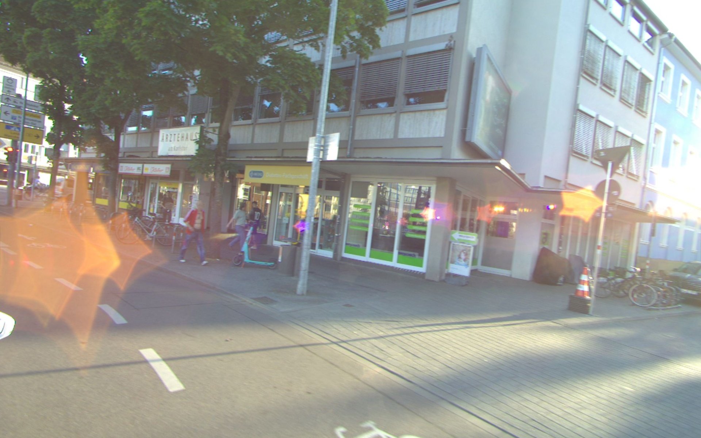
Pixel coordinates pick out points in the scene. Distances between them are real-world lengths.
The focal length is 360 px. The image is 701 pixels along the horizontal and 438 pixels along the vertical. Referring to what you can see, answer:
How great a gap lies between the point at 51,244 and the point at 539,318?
12.8 metres

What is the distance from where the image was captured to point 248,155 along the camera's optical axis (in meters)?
16.2

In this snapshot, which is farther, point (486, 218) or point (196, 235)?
point (486, 218)

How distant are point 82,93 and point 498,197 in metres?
16.3

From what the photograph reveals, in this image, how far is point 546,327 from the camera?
711 cm

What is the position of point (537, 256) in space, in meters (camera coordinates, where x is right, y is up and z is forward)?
(6.97, -1.01, 13.55)

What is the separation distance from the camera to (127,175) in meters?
19.2

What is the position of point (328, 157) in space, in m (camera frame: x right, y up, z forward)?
(-0.49, 1.38, 7.23)

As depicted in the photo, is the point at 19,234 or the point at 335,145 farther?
the point at 19,234

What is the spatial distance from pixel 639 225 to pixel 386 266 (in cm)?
1504

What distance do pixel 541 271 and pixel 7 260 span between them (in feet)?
49.5

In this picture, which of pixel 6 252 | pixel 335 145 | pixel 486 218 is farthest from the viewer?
pixel 486 218

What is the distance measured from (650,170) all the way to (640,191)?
5.17ft

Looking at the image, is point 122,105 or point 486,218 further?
point 486,218

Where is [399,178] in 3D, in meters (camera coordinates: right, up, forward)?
(1.55, 1.58, 11.76)

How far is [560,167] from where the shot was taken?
1416 cm

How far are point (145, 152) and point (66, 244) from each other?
12.7 metres

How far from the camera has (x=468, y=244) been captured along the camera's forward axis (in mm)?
10640

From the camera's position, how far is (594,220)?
633 inches

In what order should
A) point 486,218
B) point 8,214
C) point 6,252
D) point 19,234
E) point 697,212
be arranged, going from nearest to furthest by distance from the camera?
point 6,252 < point 19,234 < point 486,218 < point 8,214 < point 697,212

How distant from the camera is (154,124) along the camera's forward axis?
21.0 m

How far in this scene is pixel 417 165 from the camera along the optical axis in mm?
9402

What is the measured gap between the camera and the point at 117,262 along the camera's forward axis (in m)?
8.66
